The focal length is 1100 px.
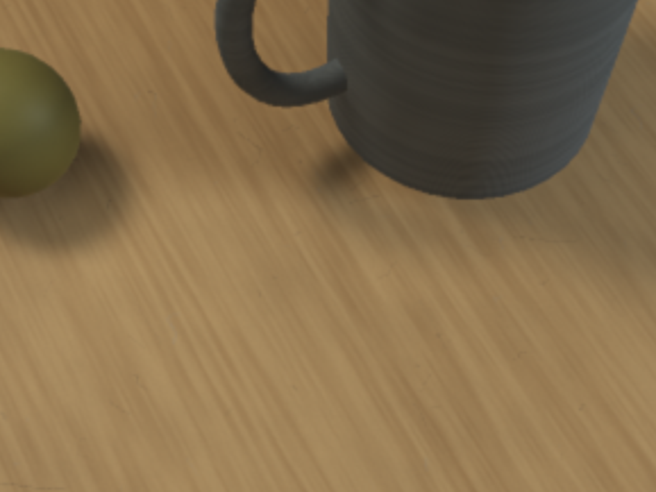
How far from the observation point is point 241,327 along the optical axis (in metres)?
0.318

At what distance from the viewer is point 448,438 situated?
30.0 centimetres

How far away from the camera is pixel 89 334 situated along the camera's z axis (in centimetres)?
31.6

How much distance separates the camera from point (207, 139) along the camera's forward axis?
35.3 cm

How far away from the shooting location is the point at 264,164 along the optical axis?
0.348 m

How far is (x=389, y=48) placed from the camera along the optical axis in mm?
300

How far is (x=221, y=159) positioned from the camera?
34.9cm
